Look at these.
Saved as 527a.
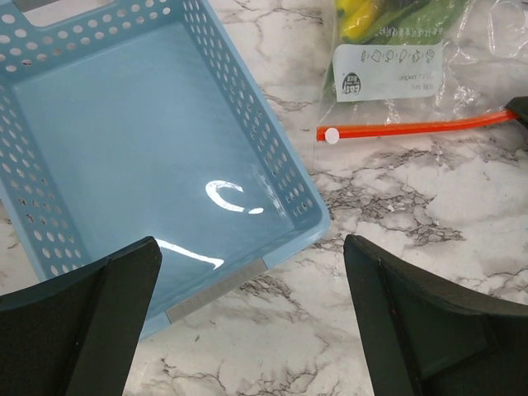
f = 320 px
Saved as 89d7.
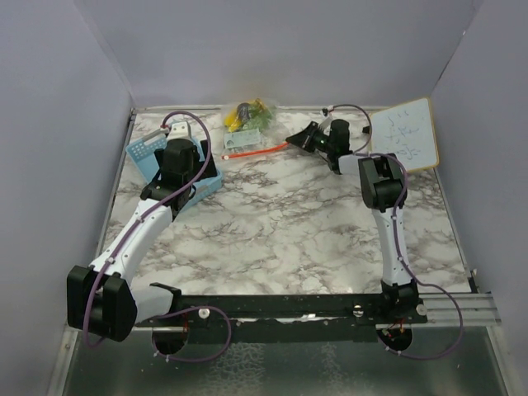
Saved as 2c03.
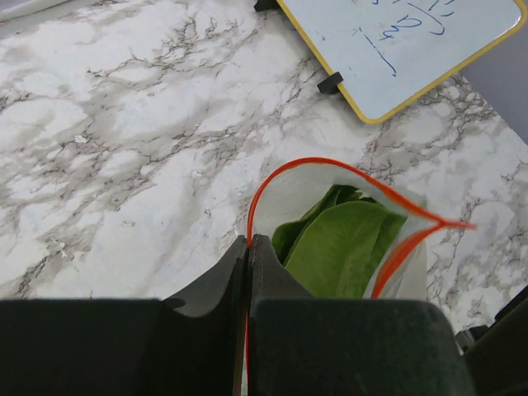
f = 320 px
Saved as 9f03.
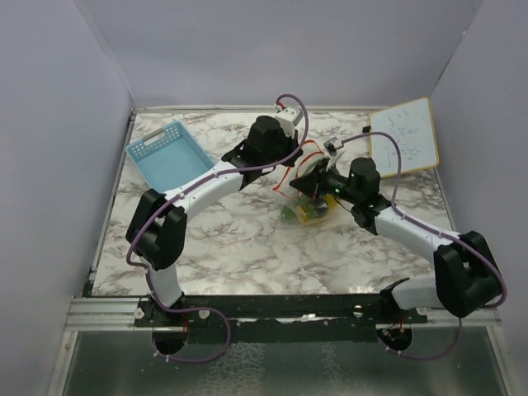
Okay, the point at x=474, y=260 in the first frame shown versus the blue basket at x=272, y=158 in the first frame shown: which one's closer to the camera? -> the blue basket at x=272, y=158 in the first frame shown
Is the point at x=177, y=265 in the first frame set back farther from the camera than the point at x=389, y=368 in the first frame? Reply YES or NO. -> YES
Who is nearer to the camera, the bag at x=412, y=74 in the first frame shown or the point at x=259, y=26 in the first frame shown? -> the bag at x=412, y=74 in the first frame shown
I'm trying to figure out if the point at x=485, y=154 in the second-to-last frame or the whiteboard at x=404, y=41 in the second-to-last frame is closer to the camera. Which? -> the whiteboard at x=404, y=41 in the second-to-last frame
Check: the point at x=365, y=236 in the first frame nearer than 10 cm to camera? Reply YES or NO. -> NO
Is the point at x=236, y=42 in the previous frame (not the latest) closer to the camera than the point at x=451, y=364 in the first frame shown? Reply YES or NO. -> NO
